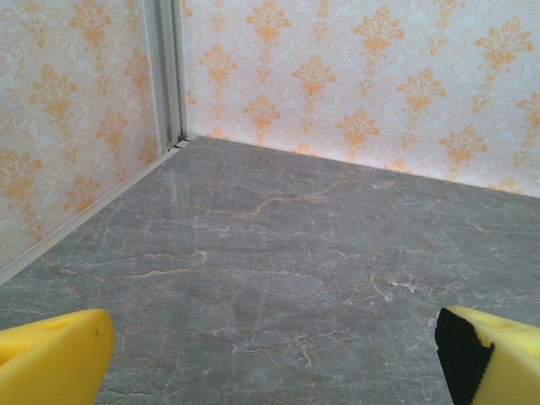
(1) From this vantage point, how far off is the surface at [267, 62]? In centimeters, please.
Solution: 46.6
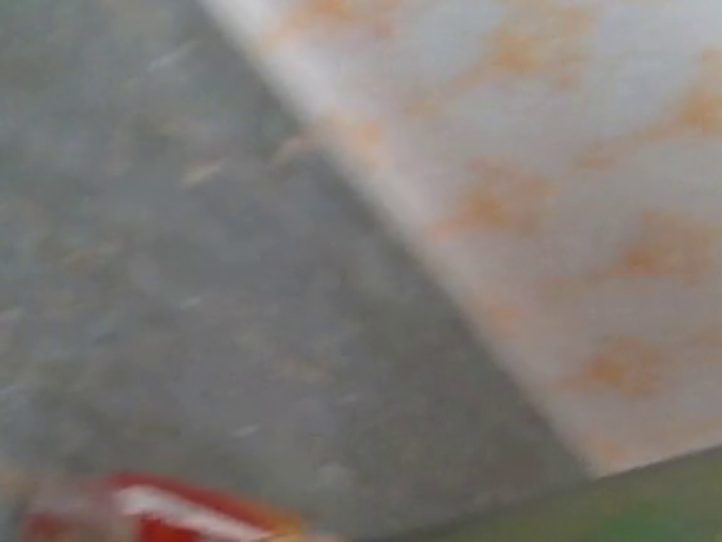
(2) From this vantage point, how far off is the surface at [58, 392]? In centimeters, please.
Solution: 32.7
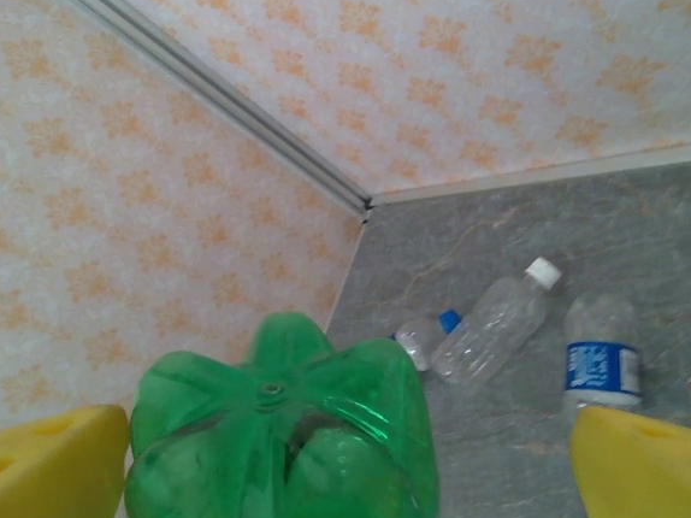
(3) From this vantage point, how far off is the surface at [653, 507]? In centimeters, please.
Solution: 7.1
